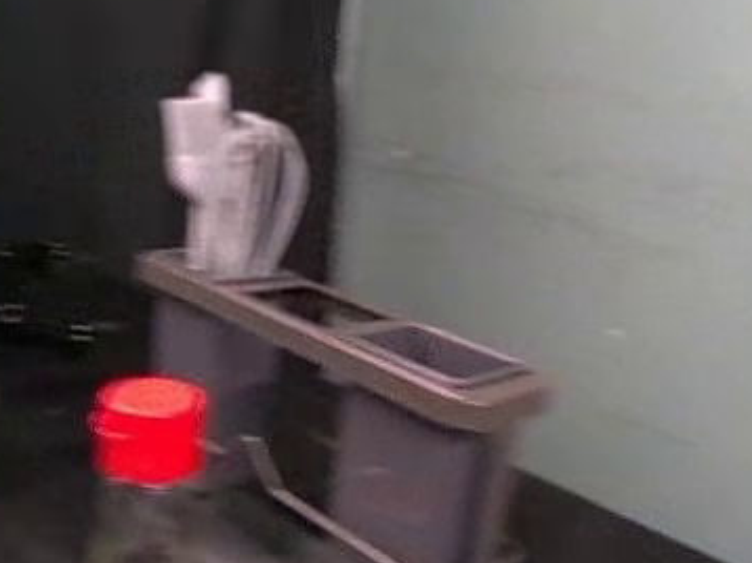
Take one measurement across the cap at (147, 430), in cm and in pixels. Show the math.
True size: about 3.3 cm
Endpoints: (143, 484), (151, 377)
Size in the image = sqrt((151 - 143)^2 + (484 - 377)^2) = 107 px
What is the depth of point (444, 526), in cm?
33.5
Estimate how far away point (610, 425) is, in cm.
89.2
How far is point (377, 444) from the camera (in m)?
0.35
